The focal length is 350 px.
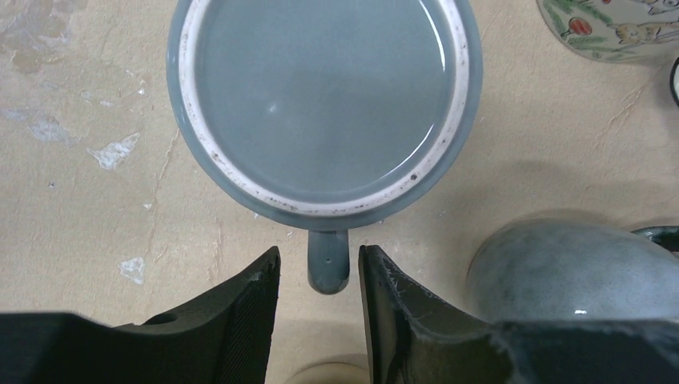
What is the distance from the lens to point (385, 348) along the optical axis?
0.284ft

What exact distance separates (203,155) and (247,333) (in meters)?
0.057

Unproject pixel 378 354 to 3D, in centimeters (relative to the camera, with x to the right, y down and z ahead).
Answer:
(1.0, 4.8, 10.3)

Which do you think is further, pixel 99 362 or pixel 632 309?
pixel 632 309

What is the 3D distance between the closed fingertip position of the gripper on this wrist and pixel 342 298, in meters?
0.076

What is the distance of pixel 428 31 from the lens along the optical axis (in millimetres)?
104

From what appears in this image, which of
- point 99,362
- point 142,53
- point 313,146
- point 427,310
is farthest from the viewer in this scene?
point 142,53

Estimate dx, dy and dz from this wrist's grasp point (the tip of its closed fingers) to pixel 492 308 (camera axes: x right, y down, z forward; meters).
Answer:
(0.078, 0.029, 0.014)

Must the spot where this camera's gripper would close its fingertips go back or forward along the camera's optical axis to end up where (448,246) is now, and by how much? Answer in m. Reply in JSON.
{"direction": "forward", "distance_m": 0.060}

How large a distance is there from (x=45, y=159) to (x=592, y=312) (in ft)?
0.916

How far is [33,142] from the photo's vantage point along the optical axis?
0.192 meters

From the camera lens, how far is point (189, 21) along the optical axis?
100 millimetres

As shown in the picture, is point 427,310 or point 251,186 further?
point 251,186

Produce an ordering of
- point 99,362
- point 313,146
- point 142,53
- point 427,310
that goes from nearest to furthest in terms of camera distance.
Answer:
1. point 99,362
2. point 427,310
3. point 313,146
4. point 142,53

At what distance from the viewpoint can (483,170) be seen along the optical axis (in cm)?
19.9

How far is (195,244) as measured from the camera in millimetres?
205

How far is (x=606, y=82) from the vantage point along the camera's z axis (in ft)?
0.625

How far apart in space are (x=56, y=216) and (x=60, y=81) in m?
0.078

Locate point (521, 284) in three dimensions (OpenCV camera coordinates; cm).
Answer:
(7.8, 3.9, 15.0)

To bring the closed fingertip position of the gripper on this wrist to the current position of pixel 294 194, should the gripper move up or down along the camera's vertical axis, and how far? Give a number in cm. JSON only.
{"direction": "up", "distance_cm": 2.5}

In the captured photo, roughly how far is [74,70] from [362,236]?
183 mm

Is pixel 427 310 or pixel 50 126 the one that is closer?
pixel 427 310

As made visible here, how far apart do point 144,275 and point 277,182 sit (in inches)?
5.83

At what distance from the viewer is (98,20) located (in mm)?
180

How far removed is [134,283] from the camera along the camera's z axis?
0.209 metres

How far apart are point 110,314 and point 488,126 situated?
0.255 m

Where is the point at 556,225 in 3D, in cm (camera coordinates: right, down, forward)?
(10.4, 1.5, 16.7)
